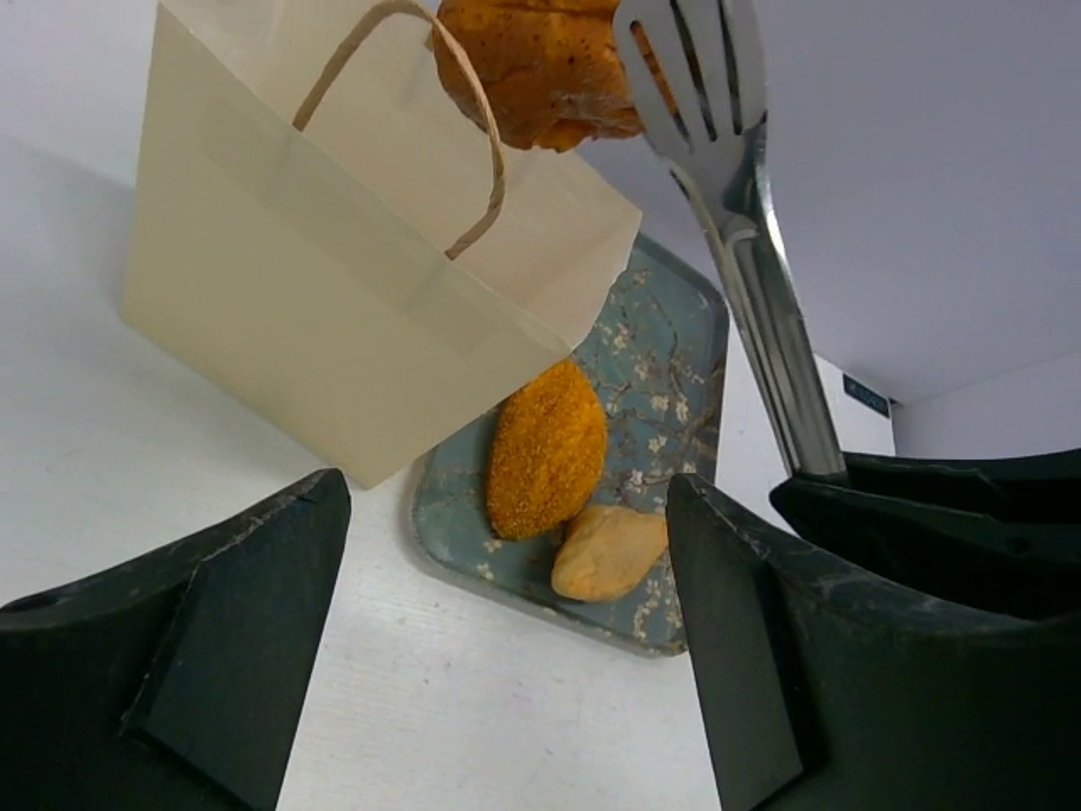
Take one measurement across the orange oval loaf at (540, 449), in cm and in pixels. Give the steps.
Physical size: about 9.6 cm
Endpoints: (494, 443), (604, 458)
Apparent size = sqrt((604 - 494)^2 + (458 - 443)^2) = 111 px
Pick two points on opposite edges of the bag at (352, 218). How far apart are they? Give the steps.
Physical size: about 20.5 cm
Endpoints: (150, 78), (557, 360)
Apparent size = sqrt((557 - 150)^2 + (360 - 78)^2) = 495 px
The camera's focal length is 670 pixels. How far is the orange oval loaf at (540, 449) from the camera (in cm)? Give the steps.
Depth = focal length * physical size / apparent size = 670 * 9.6 / 111 = 57.9 cm
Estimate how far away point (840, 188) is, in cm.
68.1
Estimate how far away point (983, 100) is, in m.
0.574
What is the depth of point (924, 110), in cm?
59.0
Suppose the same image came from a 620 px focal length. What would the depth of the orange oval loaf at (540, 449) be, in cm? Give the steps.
Depth = focal length * physical size / apparent size = 620 * 9.6 / 111 = 53.6 cm
